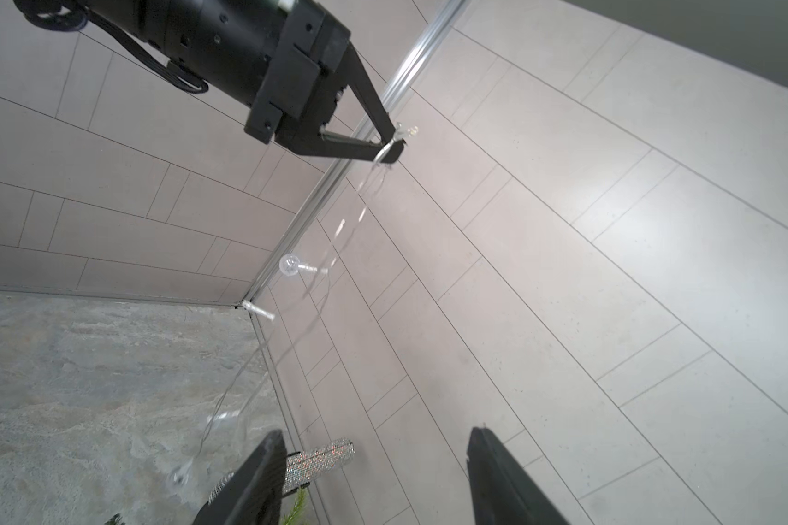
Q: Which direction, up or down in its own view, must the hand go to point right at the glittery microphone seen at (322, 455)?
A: Down
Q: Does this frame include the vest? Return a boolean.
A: False
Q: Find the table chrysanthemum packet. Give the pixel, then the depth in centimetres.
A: I don't see the table chrysanthemum packet anywhere in the frame.
